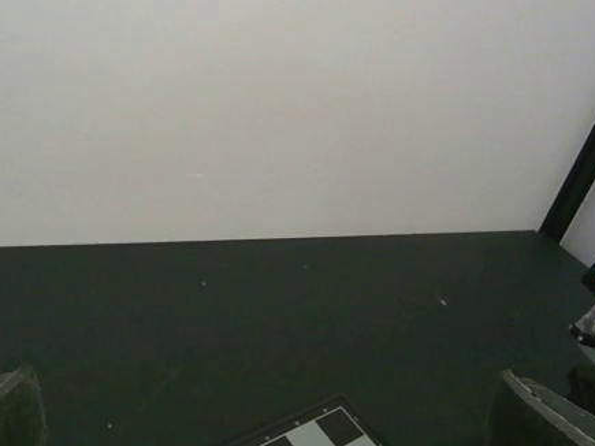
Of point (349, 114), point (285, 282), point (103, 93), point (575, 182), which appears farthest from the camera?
point (575, 182)

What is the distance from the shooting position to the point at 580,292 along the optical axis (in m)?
0.78

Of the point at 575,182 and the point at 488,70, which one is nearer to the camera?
the point at 488,70

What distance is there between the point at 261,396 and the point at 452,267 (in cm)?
38.2

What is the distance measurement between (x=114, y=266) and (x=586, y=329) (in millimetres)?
483

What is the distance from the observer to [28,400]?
0.289 ft

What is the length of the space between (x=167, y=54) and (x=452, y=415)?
1.536ft

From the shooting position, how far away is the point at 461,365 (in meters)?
0.59

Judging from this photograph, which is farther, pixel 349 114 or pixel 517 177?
pixel 517 177

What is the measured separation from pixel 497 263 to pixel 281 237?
0.32 meters

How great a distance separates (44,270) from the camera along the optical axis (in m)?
0.57

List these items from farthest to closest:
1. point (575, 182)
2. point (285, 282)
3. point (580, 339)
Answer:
point (575, 182)
point (285, 282)
point (580, 339)

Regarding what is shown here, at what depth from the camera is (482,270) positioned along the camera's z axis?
2.541 ft

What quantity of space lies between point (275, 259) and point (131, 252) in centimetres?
17.9

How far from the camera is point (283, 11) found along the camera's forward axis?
0.59 meters

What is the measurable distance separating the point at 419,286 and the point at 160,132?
378 mm

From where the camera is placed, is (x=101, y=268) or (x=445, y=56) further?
(x=445, y=56)

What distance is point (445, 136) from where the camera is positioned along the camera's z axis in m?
0.77

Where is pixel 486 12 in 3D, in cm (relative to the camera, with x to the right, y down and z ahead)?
(23.8, -26.5, 68.7)

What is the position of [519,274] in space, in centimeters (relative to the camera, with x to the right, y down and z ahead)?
(31.8, 7.4, 78.9)

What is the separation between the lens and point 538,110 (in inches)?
31.97

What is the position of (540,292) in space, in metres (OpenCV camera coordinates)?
(0.335, 0.095, 0.757)

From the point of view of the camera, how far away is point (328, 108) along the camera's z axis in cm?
68.0
